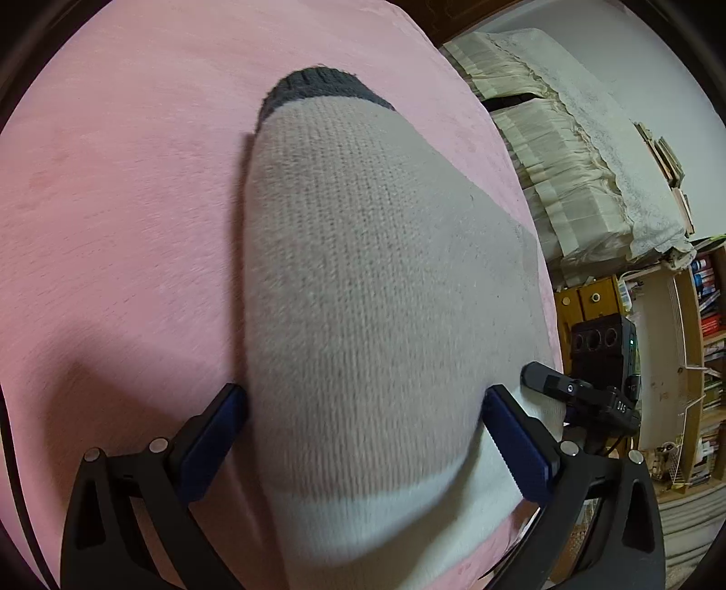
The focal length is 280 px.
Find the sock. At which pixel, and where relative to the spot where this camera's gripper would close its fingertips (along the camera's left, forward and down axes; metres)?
(363,282), offset (-0.001, -0.038, -0.043)

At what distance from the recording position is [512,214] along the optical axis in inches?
15.82

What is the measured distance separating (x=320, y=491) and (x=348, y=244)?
0.085 metres

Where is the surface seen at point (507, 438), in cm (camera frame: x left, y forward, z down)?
(-5.6, 8.8, 5.0)

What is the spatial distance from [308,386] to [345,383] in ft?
0.039

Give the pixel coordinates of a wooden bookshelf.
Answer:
(708, 341)

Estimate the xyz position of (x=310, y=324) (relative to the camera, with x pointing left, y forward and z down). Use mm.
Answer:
(16, 89, 5)

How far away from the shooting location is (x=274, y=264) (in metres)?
0.096

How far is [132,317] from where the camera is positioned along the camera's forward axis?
8.1cm

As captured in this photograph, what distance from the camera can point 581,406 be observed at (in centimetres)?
13.5

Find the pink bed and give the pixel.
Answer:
(114, 204)

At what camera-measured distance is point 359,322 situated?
90mm

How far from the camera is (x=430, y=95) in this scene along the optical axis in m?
0.349

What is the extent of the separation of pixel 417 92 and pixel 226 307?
408 mm

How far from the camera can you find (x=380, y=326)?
0.091 metres

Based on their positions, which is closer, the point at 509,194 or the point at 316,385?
the point at 316,385

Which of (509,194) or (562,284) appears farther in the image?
(562,284)

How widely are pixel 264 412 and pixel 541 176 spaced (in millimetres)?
1159

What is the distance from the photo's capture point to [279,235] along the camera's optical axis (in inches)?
3.80

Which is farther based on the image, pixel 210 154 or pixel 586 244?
pixel 586 244
